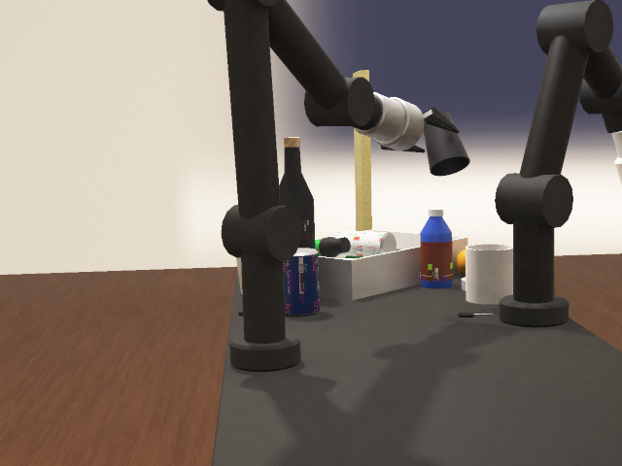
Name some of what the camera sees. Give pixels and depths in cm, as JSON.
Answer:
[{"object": "bottle", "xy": [435, 251], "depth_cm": 188.1}]

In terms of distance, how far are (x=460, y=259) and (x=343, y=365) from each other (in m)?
0.727

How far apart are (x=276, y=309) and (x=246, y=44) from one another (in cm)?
35.8

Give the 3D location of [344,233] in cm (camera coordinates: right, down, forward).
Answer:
(7.2, 0.1, 207.5)

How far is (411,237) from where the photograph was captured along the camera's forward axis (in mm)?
2156

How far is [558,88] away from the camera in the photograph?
155.7cm

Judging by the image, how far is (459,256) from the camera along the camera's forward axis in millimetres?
2010

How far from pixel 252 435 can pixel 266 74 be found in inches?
19.15

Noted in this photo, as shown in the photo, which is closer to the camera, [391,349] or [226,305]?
[391,349]

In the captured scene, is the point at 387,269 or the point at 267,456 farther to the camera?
the point at 387,269

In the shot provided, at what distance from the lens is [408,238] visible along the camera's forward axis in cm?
216.2

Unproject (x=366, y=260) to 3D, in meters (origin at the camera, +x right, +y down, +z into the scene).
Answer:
(0.104, 0.052, 1.818)

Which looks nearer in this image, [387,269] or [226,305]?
[387,269]

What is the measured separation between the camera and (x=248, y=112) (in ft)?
4.208

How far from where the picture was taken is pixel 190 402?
3.400 metres

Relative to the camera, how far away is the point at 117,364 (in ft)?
12.944

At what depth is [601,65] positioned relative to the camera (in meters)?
1.647

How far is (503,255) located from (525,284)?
16.8 cm
